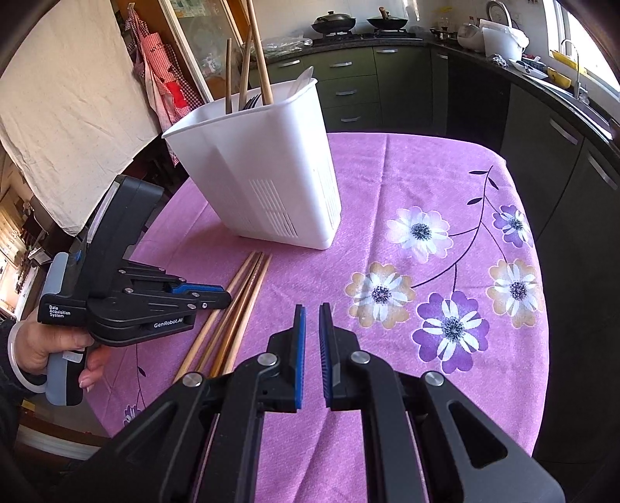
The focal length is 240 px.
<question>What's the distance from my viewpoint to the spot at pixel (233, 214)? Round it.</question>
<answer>about 0.25 m</answer>
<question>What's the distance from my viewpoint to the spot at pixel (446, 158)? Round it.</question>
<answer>about 0.29 m</answer>
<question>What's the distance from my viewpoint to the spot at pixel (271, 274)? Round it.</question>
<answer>about 0.25 m</answer>
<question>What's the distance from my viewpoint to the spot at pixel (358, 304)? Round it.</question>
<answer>about 0.21 m</answer>
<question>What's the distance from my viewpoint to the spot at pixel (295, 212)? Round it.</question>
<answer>about 0.21 m</answer>
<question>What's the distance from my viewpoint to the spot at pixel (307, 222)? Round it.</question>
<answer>about 0.21 m</answer>
